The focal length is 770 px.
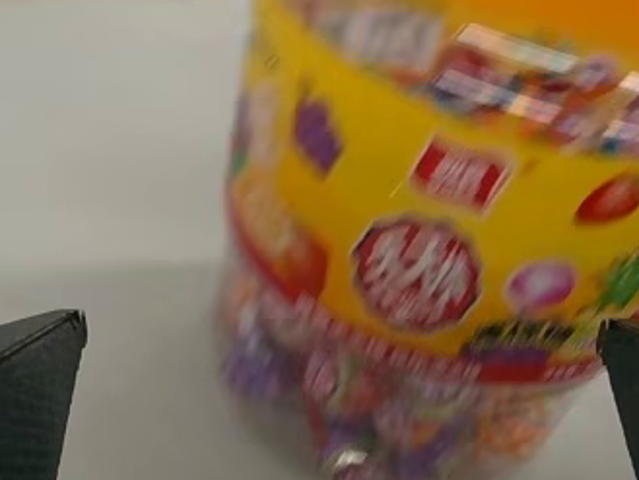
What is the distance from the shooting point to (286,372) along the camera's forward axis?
0.682 feet

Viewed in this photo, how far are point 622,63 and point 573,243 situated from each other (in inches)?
1.53

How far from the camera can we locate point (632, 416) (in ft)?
0.32

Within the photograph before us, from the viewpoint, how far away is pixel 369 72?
138 millimetres

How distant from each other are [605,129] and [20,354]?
0.324 ft

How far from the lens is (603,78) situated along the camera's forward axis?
0.407 feet

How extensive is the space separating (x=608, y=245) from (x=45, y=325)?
107 millimetres

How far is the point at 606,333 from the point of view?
0.11 meters

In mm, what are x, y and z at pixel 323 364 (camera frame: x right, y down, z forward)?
(1, 32, 196)

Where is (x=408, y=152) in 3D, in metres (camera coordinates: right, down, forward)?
(0.016, -0.016, 0.143)

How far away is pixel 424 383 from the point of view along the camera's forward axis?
18.5cm

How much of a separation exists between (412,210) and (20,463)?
0.09 meters

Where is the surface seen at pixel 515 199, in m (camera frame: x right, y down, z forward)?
(0.036, -0.007, 0.142)

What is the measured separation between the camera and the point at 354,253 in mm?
164

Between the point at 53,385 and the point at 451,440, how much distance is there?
13.4 centimetres

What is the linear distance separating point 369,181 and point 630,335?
0.06m

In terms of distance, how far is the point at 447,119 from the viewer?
0.14 metres

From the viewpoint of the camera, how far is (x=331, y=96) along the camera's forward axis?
0.15 meters

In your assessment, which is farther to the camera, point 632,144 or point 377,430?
point 377,430
